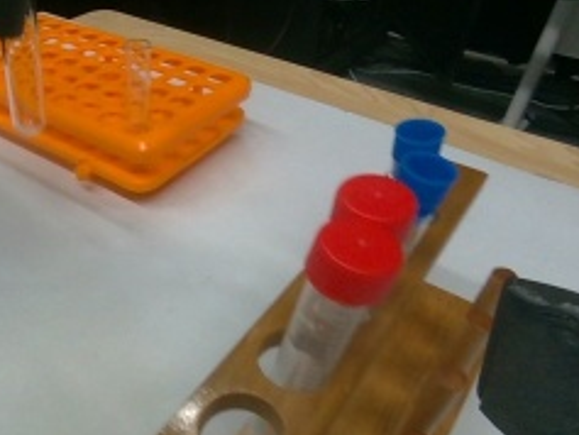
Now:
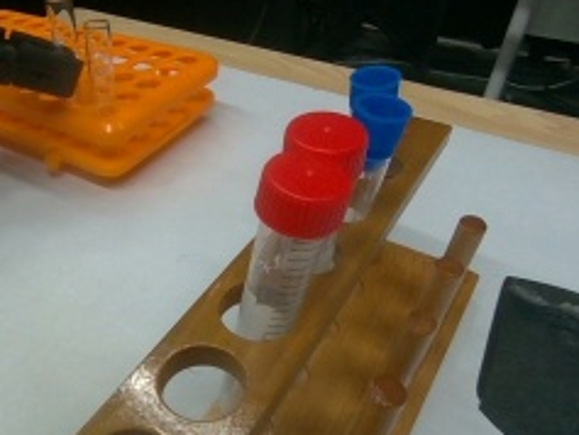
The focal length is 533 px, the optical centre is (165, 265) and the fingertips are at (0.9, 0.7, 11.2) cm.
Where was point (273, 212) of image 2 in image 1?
[324, 277]
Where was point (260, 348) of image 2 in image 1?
[297, 399]
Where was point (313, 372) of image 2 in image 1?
[344, 418]
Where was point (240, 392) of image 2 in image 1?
out of view
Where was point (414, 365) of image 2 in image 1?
[439, 417]
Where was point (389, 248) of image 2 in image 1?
[419, 288]
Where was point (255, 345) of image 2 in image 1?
[293, 396]
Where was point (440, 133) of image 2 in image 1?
[477, 181]
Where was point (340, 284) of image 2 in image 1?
[376, 336]
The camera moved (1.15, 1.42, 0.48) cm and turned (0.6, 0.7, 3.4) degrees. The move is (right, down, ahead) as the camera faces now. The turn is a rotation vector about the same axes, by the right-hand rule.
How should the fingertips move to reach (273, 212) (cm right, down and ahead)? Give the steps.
In image 1: (324, 277)
Lens distortion: small
With the camera's turn undone = (324, 277) rotated by (-0.6, -0.7, -3.4) degrees = (318, 273)
Parallax in y = 273 − 212 = 61 px
Pixels from centre = 273 − 265 = 8 px
Depth = (focal length × move down − pixels from centre × move ahead) / parallax = (533 × 1.42 − 8 × 0.48) / 61 = (756.86 − 3.84) / 61 = 753.02 / 61 = 12.3 cm
Right of the camera = (x − centre x) × depth / focal length = (273 − 165) × 12.3 / 533 = 2.5 cm
Down from the camera = (y − centre y) × depth / focal length = (212 − 265) × 12.3 / 533 = -1.2 cm
Offset = (right, down, depth) − fingertips = (2.5, -1.2, 12.3) − (0.9, 0.7, 11.2) = (1.6, -1.9, 1.1) cm
Between the fingers? no
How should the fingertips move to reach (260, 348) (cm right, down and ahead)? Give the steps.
In image 1: (297, 399)
Lens distortion: small
With the camera's turn undone = (297, 399) rotated by (-0.6, -0.7, -3.4) degrees = (298, 397)
Parallax in y = 397 − 348 = 49 px
Pixels from centre = 397 − 265 = 132 px
Depth = (focal length × move down − pixels from centre × move ahead) / parallax = (533 × 1.42 − 132 × 0.48) / 49 = (756.86 − 63.36) / 49 = 693.5 / 49 = 14.2 cm
Right of the camera = (x − centre x) × depth / focal length = (260 − 165) × 14.2 / 533 = 2.5 cm
Down from the camera = (y − centre y) × depth / focal length = (348 − 265) × 14.2 / 533 = 2.2 cm
Offset = (right, down, depth) − fingertips = (2.5, 2.2, 14.2) − (0.9, 0.7, 11.2) = (1.6, 1.5, 3.0) cm
Between the fingers? no
